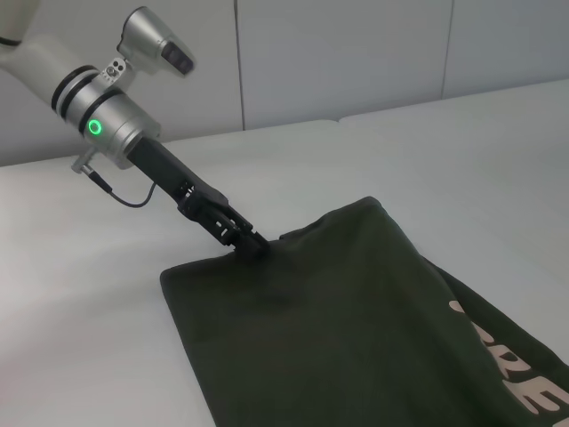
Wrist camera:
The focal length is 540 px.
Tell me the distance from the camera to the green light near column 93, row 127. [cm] 48.1
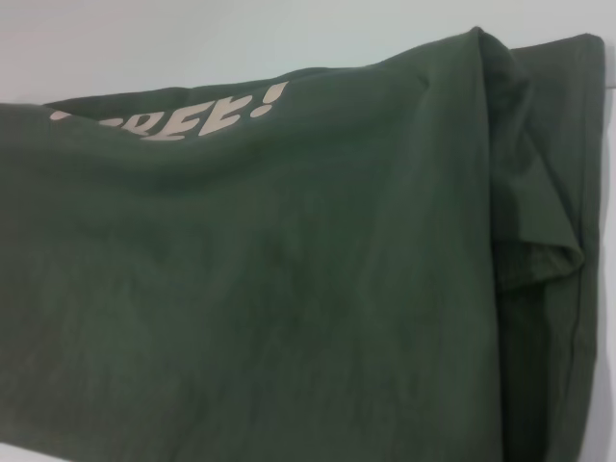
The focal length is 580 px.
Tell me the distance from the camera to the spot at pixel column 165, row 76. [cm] 45.3
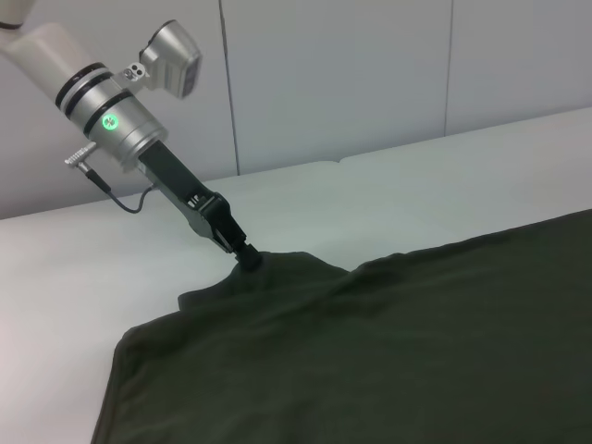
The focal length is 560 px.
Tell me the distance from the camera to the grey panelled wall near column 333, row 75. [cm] 88.0
